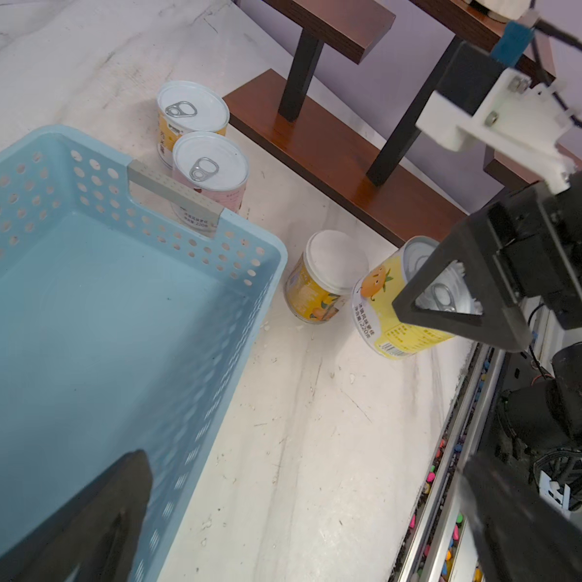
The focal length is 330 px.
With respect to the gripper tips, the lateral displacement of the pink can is 10 cm left.
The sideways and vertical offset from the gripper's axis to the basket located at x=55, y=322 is 21 cm left and 5 cm down.
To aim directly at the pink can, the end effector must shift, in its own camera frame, up.
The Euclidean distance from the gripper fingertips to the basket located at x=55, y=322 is 27 cm.
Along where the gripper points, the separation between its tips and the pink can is 28 cm.
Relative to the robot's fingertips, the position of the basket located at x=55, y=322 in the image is higher.
